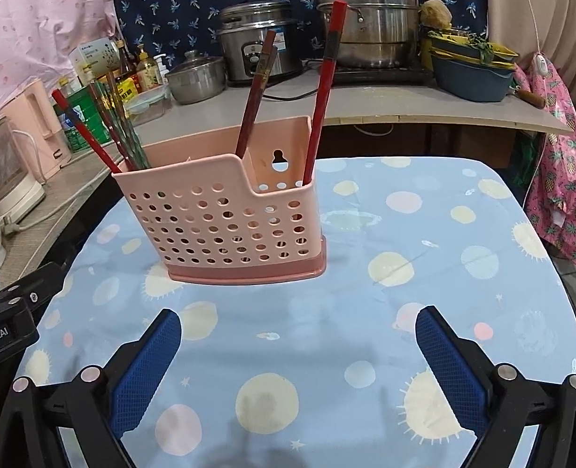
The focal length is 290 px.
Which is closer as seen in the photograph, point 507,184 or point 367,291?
point 367,291

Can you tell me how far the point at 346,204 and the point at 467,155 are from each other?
0.496m

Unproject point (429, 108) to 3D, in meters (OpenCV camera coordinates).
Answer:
(0.292, -0.263, 0.516)

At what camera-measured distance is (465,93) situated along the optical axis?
0.538 metres

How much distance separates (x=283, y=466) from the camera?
0.541 ft

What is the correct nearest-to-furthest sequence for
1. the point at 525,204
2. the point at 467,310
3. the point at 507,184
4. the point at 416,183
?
the point at 467,310 → the point at 416,183 → the point at 525,204 → the point at 507,184

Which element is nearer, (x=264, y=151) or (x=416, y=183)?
(x=264, y=151)

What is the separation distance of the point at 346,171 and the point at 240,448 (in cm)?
38.2

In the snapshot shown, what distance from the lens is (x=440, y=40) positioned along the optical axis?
50.2 cm

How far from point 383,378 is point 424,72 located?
28.26 inches

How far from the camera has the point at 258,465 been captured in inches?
6.57

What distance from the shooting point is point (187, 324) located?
0.271m

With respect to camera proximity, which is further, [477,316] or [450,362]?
[477,316]

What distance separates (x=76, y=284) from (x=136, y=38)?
109.6cm

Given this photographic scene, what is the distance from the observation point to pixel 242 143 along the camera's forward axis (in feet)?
0.807

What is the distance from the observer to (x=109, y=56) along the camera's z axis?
0.846 meters

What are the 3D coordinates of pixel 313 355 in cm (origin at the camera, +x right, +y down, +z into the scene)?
(2.0, 10.2, 22.9)

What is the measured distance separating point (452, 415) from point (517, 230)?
0.796ft

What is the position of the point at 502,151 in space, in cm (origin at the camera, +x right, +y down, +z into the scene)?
(57.5, -22.2, 60.7)

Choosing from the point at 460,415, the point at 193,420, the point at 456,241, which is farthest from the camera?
the point at 456,241

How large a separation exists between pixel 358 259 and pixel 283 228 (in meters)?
0.094

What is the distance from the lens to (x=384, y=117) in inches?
19.81

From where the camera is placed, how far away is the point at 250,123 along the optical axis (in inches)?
9.29
